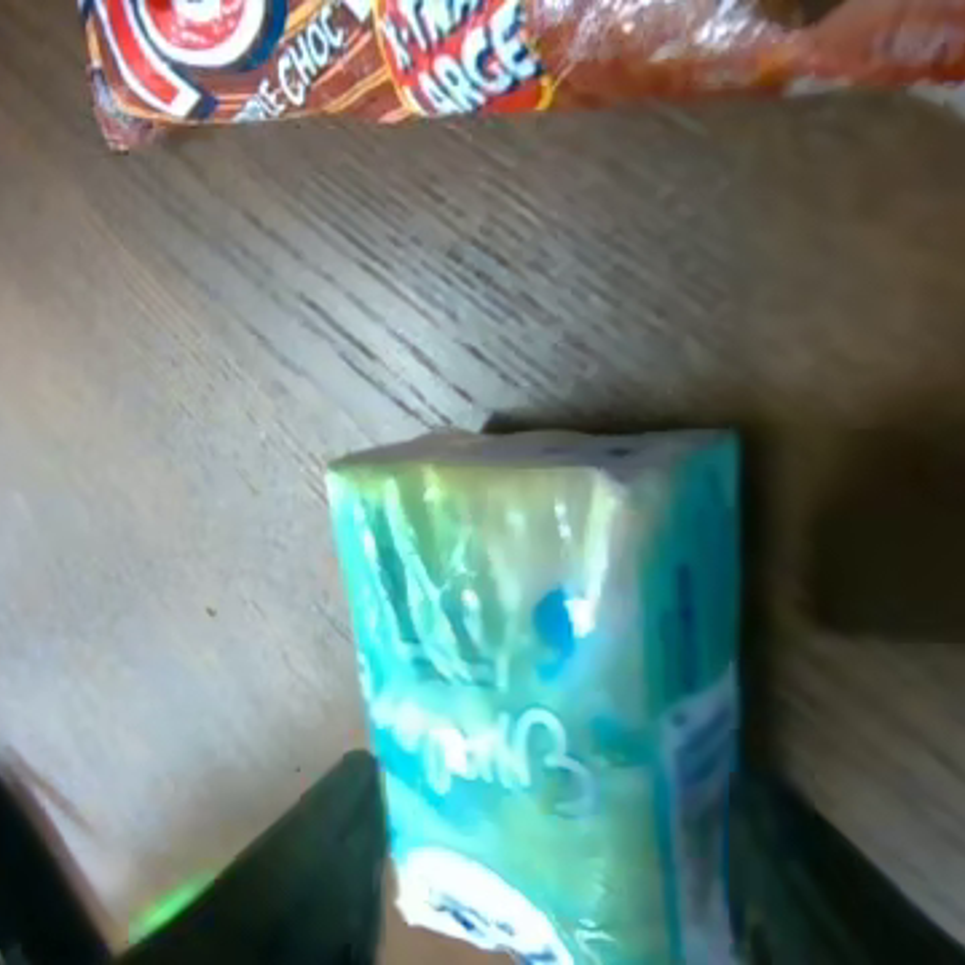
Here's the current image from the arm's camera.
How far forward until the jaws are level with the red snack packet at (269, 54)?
2.5 in.
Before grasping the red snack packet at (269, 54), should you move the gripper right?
No.
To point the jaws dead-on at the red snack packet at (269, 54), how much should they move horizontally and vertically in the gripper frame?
1.6 in to the left, 2.9 in up.
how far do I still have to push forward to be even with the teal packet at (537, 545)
0.4 in.
